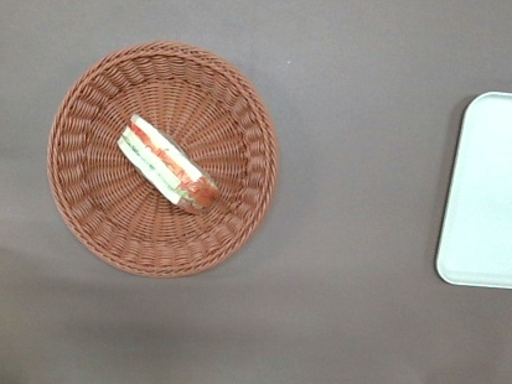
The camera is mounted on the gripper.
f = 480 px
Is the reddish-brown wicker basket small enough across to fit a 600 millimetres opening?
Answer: Yes.
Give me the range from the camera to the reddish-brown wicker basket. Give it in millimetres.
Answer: 627
